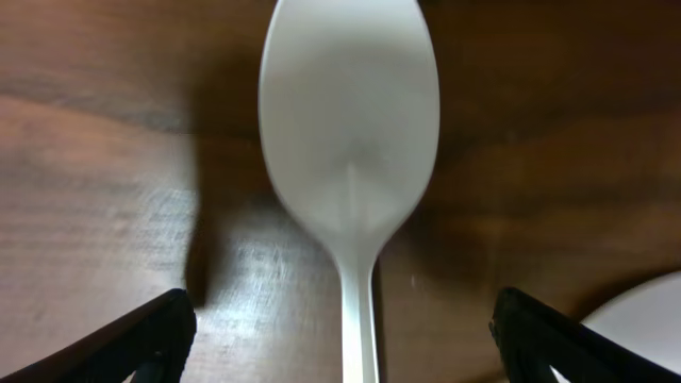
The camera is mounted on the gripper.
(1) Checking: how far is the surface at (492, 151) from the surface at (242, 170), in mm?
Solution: That's roughly 63 mm.
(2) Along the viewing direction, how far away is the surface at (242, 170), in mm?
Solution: 87 mm, roughly.
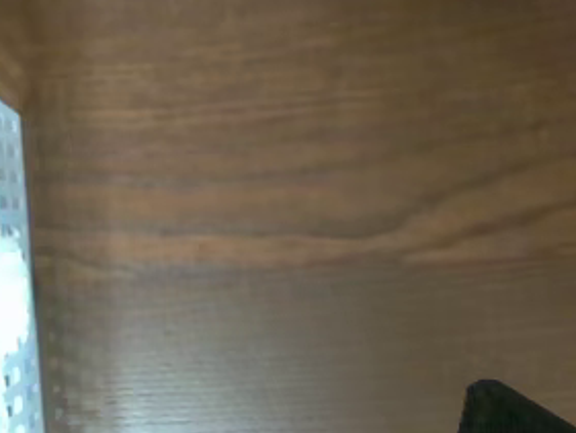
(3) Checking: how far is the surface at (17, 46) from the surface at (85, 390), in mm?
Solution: That's roughly 189 mm.
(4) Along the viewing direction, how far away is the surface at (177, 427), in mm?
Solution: 345 mm, roughly.
